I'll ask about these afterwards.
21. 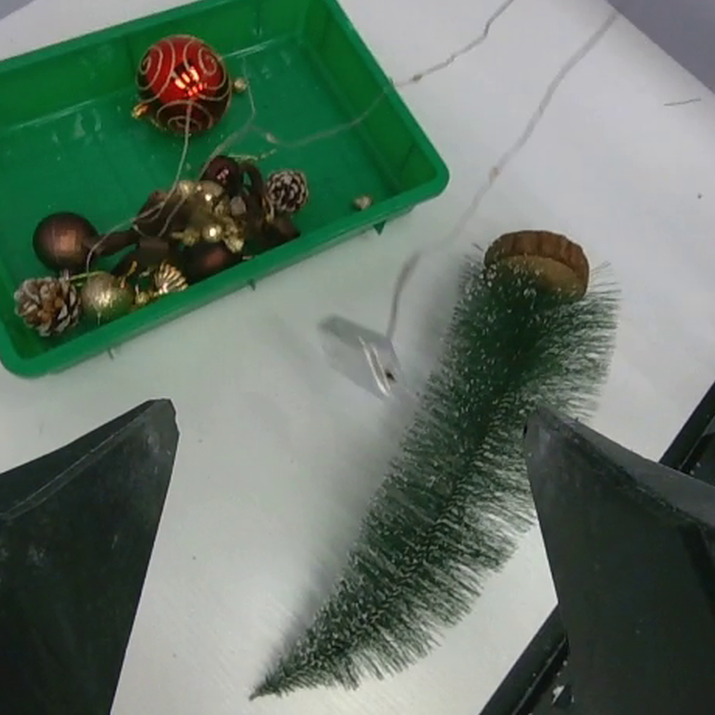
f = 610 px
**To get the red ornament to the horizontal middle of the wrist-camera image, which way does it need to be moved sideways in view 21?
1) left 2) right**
2)

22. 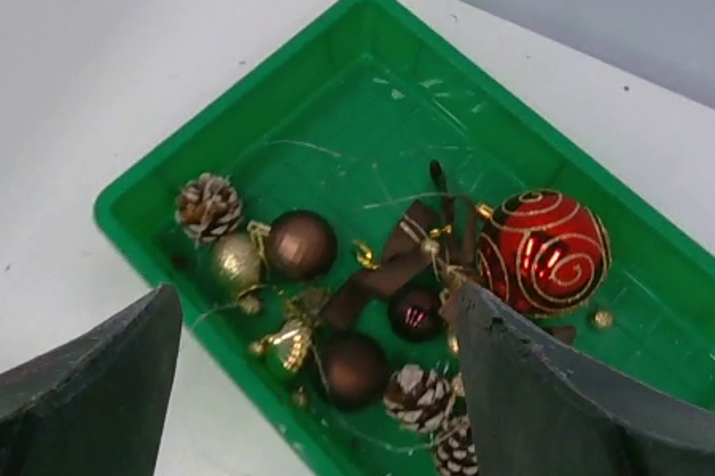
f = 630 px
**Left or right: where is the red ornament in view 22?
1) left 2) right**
2)

